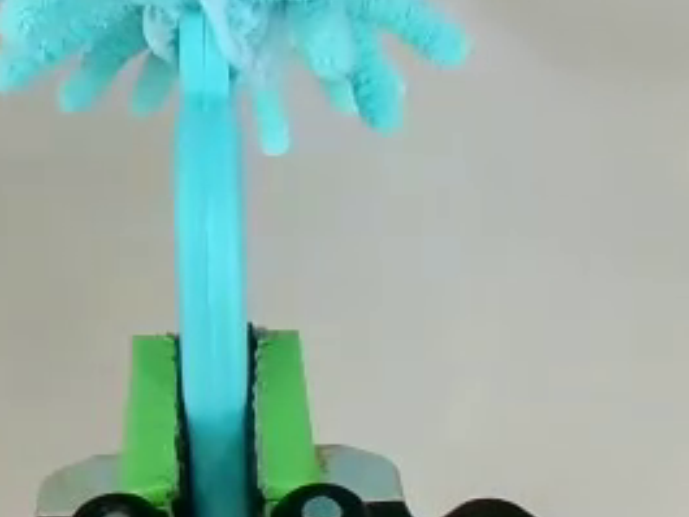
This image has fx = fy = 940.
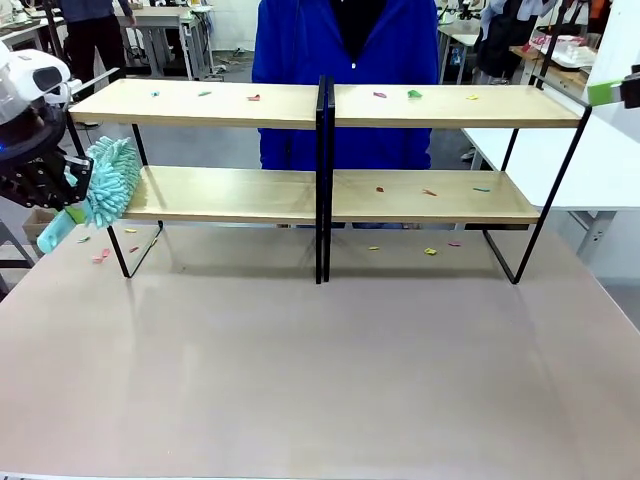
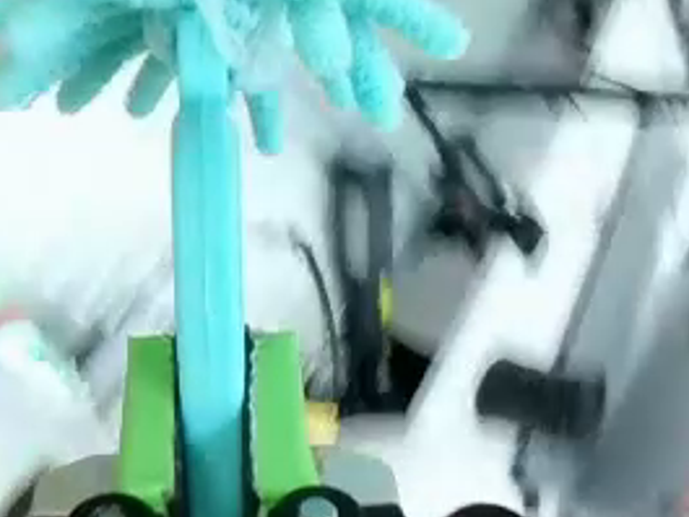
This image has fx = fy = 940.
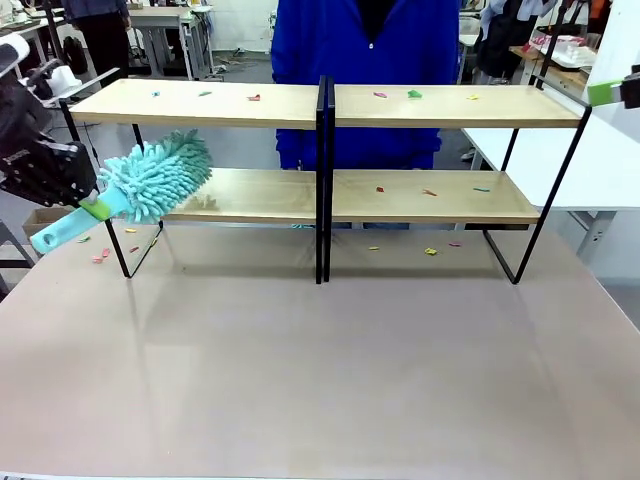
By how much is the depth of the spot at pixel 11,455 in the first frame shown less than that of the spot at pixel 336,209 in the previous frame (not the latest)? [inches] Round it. 17
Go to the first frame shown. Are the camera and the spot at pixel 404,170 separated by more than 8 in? Yes.
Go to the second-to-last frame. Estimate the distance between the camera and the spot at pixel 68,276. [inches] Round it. 26
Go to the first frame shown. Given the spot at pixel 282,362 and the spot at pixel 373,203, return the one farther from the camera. spot at pixel 373,203
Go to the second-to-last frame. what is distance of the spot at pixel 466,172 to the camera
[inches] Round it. 34
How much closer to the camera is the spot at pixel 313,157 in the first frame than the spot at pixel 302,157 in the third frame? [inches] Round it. 16
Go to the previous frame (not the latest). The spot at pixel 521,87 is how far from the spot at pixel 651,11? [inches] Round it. 18
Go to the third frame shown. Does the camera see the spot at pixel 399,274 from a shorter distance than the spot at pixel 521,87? No.
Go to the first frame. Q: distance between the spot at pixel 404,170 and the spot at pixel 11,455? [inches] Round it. 8
